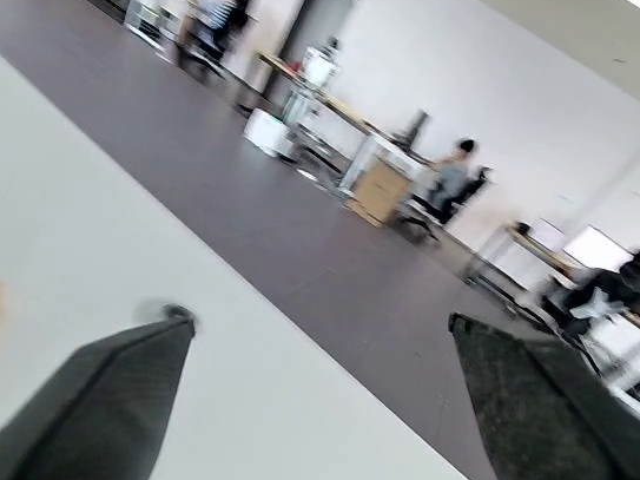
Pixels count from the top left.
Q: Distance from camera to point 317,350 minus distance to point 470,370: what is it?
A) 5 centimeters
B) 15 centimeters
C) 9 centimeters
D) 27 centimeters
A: D
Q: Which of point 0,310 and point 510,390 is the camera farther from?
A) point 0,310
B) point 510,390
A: A
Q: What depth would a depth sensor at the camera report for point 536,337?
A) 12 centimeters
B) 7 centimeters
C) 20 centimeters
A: B
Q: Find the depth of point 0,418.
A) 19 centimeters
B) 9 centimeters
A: A
